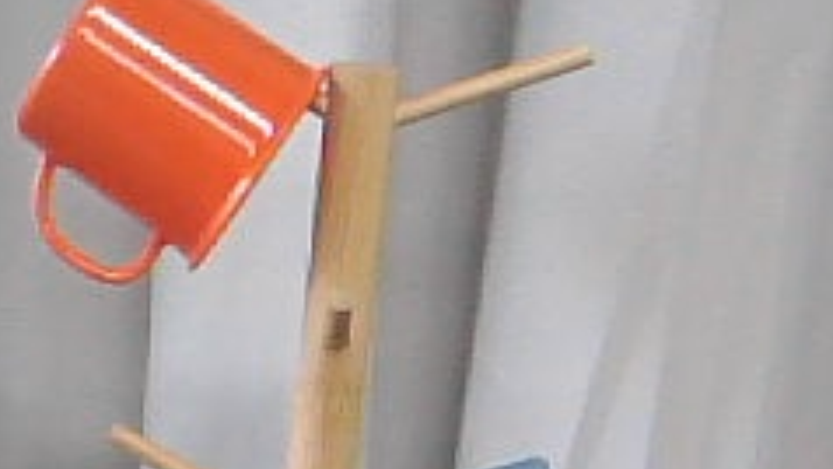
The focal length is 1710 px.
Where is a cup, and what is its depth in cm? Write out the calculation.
Position in the image: (162, 96)
Edge pixels: (42, 64), (243, 198)
Span in pixels = √((243 − 42)² + (198 − 64)²) = 242 px
True span ≈ 6.9 cm
Depth = focal length × true span / span in pixels = 1710 × 6.9 / 242 = 48.8 cm
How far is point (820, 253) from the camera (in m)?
0.680
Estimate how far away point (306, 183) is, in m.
0.694
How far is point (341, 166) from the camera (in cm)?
52.2
